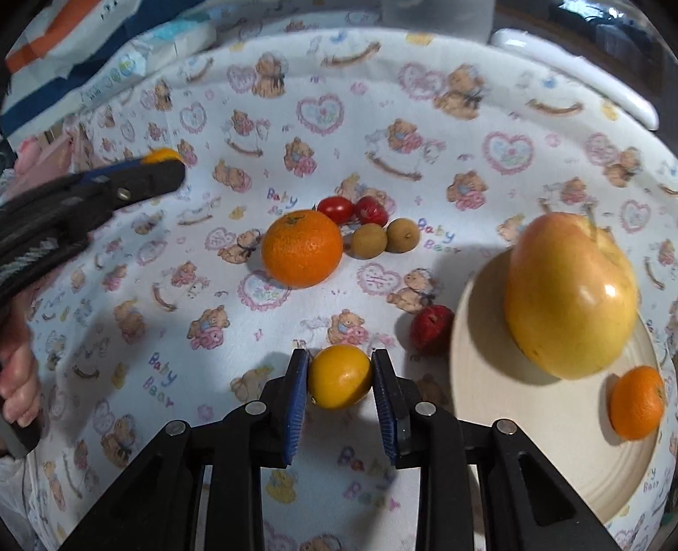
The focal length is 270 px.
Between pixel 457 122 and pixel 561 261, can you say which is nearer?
pixel 561 261

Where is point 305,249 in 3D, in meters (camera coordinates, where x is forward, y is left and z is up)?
(0.150, 0.019, 0.014)

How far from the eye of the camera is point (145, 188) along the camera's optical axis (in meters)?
0.10

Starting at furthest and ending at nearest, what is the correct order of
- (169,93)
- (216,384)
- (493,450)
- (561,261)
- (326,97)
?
(169,93) → (326,97) → (216,384) → (561,261) → (493,450)

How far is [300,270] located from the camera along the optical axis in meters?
0.15

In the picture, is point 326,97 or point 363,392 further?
point 326,97

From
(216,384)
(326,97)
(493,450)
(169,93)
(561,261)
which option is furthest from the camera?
(169,93)

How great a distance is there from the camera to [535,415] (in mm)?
106

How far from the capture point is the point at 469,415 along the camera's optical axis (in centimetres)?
11.0

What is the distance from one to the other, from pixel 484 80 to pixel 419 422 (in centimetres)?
17.8

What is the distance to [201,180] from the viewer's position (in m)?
0.25

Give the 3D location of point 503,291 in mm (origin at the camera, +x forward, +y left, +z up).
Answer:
(144, -100, -9)

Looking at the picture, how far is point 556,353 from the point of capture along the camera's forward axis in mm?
92

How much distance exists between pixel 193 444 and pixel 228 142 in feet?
0.77

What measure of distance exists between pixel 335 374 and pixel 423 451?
0.05m

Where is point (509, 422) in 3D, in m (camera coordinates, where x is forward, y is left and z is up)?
(0.064, -0.054, -0.046)

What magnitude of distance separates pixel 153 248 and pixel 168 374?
0.425 feet

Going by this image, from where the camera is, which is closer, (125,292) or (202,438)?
(202,438)

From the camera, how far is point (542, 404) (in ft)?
0.36

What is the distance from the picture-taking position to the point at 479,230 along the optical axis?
189 millimetres

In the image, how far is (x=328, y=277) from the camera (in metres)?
0.18

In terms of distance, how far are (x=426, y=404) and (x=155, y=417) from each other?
0.15 m

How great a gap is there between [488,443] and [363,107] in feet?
0.63
